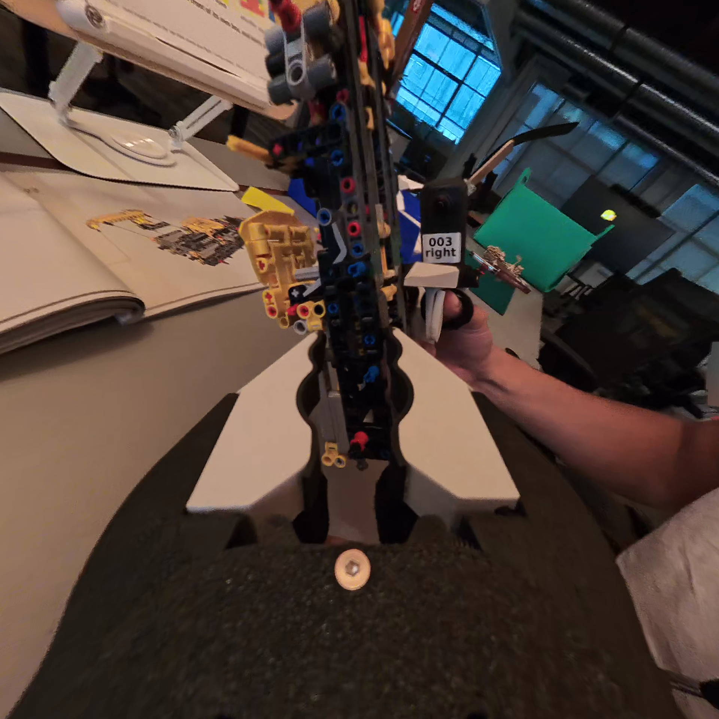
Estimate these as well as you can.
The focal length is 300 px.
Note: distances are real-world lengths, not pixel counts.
Straight-line distance, the spot at (x=72, y=316) to the spot at (x=403, y=512): 25.0 cm.
The straight-line distance between the spot at (x=543, y=437) and the spot at (x=570, y=9) is 607.3 cm.
From the camera's viewpoint, the closer of the spot at (x=407, y=533) and the spot at (x=543, y=437) is the spot at (x=407, y=533).
Given the spot at (x=641, y=135) and the spot at (x=78, y=185), the farther one from the lens is the spot at (x=641, y=135).
Comparing the spot at (x=72, y=316) and the spot at (x=570, y=9), the smaller distance from the camera belongs to the spot at (x=72, y=316).
Relative to the camera, the spot at (x=403, y=512) sits at a depth of 21.0 cm.
The spot at (x=641, y=135) and the spot at (x=78, y=185) sit about 710.6 cm from each other.
